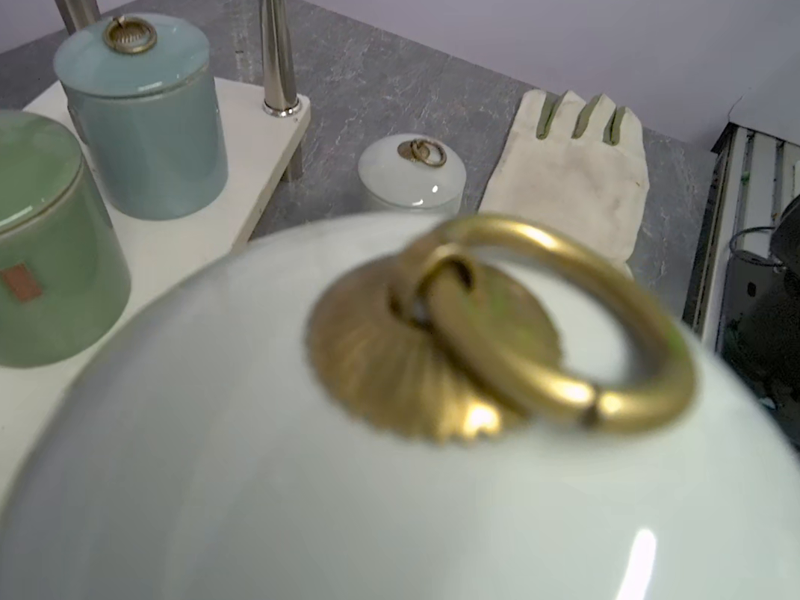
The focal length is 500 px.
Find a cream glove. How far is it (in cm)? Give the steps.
Location: (568, 181)
Opposite edges: (506, 142), (646, 197)
Size in pixels = sqrt((646 - 506)**2 + (197 - 142)**2) = 150 px
Real size ~ 13.4 cm
Distance = focal length * real size / size in pixels = 500 * 13.4 / 150 = 44.7 cm
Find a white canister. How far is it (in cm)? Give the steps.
Location: (408, 169)
Opposite edges: (357, 170), (465, 176)
Size in pixels = sqrt((465 - 357)**2 + (176 - 170)**2) = 108 px
Real size ~ 7.4 cm
Distance = focal length * real size / size in pixels = 500 * 7.4 / 108 = 34.3 cm
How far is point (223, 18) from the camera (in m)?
0.647
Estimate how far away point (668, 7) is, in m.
0.527
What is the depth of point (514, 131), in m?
0.511
